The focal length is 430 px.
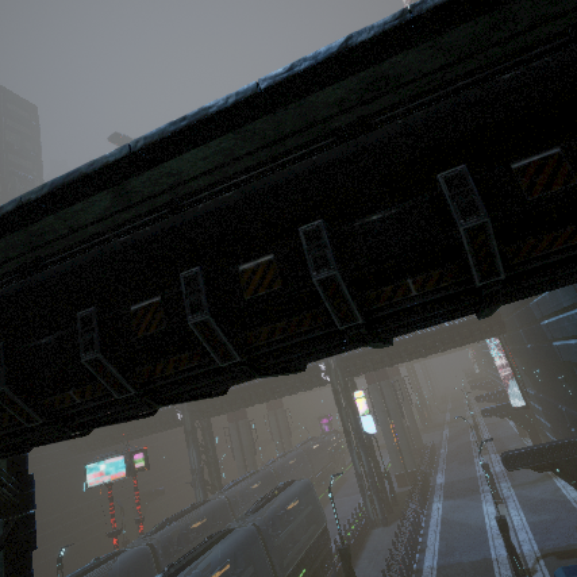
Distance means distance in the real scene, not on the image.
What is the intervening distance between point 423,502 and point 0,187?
2377 inches

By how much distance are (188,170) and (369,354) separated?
30.6m

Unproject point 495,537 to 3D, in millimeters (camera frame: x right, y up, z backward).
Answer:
(11432, -13492, -25249)

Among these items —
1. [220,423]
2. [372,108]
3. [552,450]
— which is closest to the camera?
[372,108]

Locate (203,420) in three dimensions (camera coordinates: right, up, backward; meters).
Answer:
(-7.47, -11.45, -40.02)

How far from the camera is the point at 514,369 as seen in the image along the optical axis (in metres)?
33.2

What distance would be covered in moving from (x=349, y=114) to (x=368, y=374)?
40.7 metres

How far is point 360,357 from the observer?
33639 mm

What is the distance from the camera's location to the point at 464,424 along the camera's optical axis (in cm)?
6506

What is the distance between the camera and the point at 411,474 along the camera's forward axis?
4049 centimetres

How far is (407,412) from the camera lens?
51.5 m

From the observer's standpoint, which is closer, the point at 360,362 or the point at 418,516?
the point at 418,516

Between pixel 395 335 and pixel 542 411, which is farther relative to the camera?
pixel 542 411

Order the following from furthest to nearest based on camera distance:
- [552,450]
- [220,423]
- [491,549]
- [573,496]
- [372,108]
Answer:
[220,423]
[573,496]
[491,549]
[552,450]
[372,108]

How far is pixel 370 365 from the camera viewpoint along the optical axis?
3324 centimetres

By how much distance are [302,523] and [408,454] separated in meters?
16.5

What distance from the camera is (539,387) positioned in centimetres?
2764

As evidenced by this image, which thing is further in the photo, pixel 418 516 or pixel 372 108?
pixel 418 516

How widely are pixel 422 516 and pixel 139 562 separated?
18298 mm

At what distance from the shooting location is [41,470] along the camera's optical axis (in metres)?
39.1

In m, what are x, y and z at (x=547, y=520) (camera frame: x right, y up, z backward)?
(14.44, -12.70, -25.27)

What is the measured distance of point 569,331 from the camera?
15.2 m

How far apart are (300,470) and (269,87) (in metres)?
48.4
